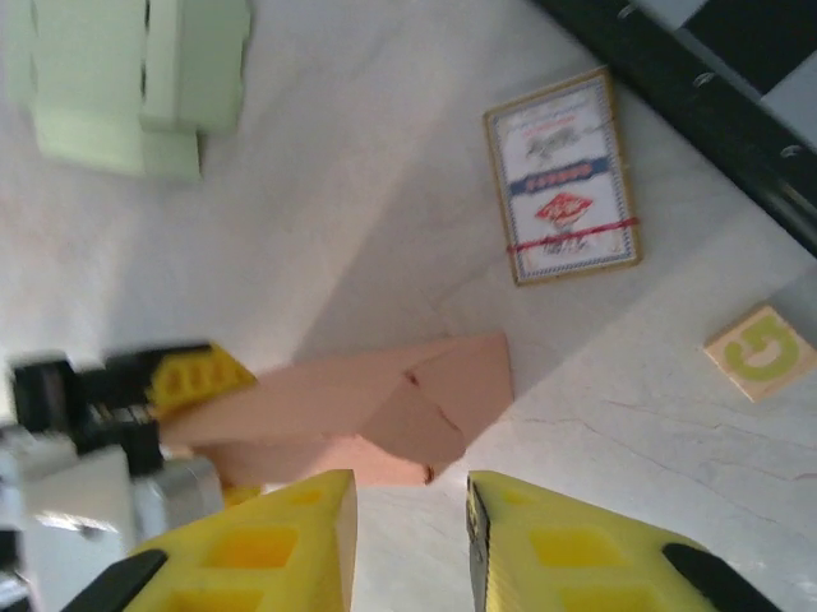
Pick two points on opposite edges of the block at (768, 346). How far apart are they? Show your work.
True span ~ 3.0 cm
Edges: (733, 382), (789, 326)
Span in the image = sqrt((789 - 733)**2 + (382 - 326)**2) = 79 px
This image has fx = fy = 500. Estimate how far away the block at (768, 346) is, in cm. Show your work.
Distance from the camera = focal length * true span / span in the image = 500 * 3.0 / 79 = 19.0 cm
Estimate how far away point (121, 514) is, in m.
0.134
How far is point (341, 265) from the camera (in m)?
0.315
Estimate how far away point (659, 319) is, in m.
0.233
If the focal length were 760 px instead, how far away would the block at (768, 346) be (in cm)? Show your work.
Distance from the camera = focal length * true span / span in the image = 760 * 3.0 / 79 = 28.9 cm
